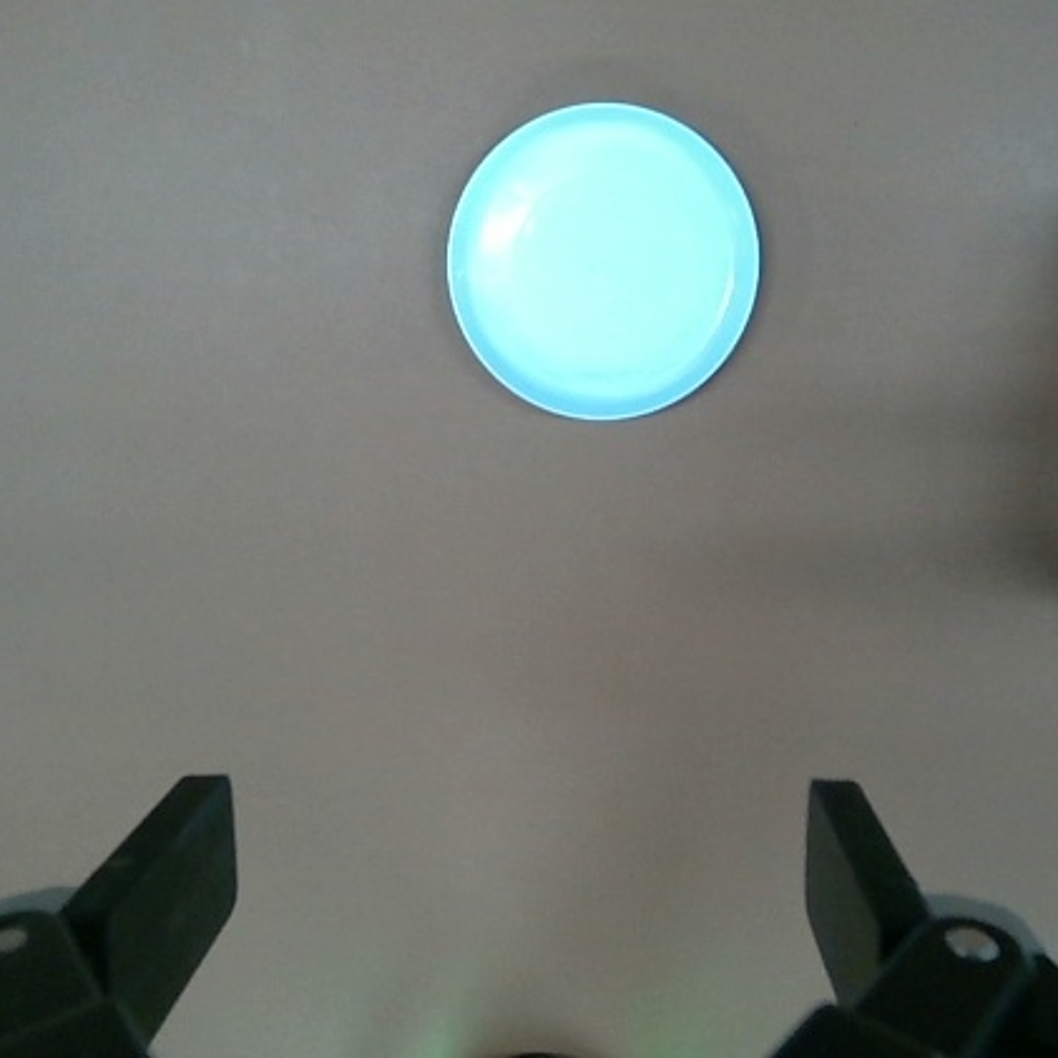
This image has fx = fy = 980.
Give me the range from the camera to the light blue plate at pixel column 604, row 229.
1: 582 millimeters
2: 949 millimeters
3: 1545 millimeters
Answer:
1: 582 millimeters
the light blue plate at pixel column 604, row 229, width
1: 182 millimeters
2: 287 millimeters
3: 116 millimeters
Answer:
1: 182 millimeters
